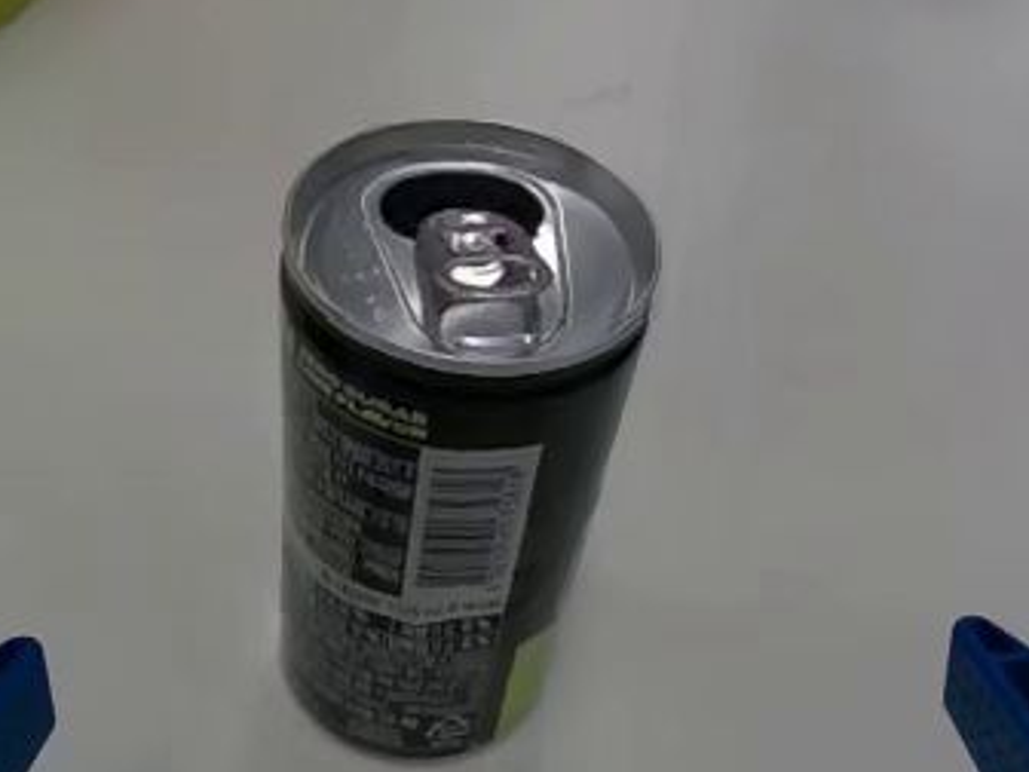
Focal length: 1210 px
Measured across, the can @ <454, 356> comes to 4.6 cm.
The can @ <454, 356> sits 14.8 cm from the camera.
